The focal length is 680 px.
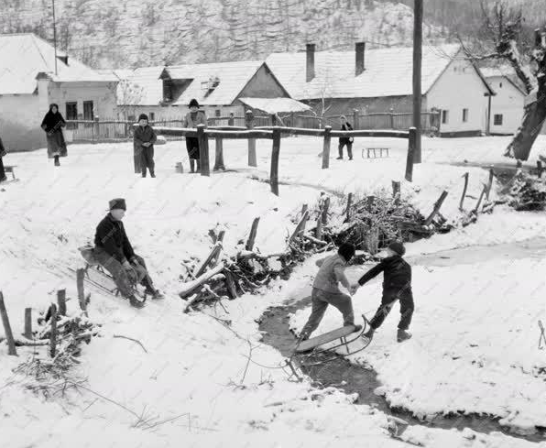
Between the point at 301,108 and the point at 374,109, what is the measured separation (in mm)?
5109

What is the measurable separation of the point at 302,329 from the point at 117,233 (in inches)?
114

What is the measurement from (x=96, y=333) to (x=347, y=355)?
340cm

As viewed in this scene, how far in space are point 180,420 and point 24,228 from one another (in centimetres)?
412

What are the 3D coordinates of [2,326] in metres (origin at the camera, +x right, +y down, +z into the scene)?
(-2.76, 1.05, 7.01)

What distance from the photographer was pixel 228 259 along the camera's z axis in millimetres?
11044

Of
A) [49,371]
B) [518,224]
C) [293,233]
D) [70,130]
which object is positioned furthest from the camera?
[70,130]

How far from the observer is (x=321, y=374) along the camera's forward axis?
345 inches

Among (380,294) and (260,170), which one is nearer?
(380,294)

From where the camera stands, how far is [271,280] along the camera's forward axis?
39.6ft

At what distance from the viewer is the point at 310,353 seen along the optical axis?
9286 millimetres

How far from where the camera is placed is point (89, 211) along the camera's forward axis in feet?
37.0

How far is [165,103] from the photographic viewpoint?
4568 cm

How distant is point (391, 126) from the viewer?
37486 mm

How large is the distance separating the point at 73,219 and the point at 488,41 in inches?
880

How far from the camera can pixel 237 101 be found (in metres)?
42.1

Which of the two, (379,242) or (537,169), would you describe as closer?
(379,242)

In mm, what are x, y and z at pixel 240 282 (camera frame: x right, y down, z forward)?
(-537, 969, 11320)

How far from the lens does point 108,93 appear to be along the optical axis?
3274 cm

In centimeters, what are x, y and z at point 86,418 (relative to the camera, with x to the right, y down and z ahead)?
(-172, 180, 635)

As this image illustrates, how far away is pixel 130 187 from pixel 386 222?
556 centimetres

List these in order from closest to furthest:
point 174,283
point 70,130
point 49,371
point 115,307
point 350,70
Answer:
point 49,371, point 115,307, point 174,283, point 70,130, point 350,70

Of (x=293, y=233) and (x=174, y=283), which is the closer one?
(x=174, y=283)
